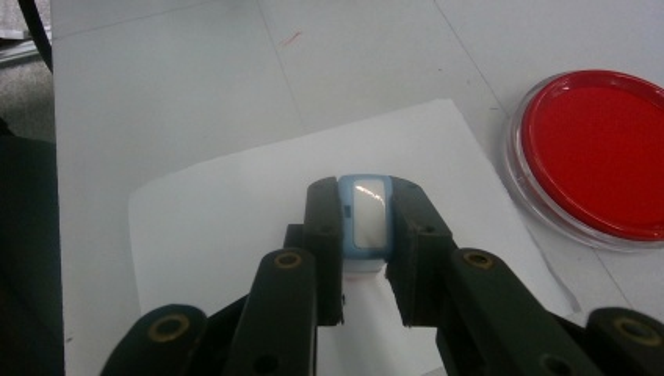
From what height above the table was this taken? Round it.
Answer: The camera is at 13 cm.
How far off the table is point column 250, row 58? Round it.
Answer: It's 0 cm up.
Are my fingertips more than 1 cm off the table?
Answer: Yes
